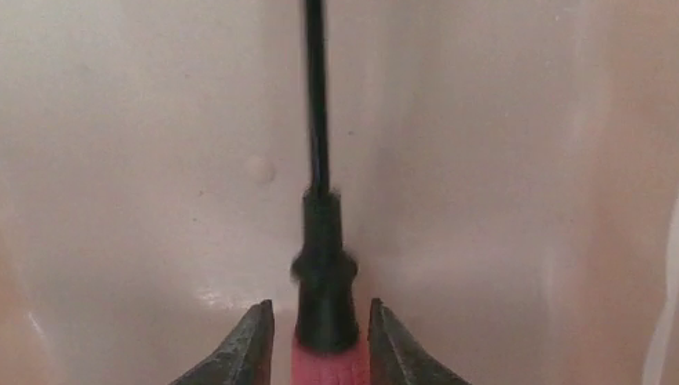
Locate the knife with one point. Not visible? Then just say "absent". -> absent
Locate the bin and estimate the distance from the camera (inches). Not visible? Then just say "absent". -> (15, 124), 6.0 inches
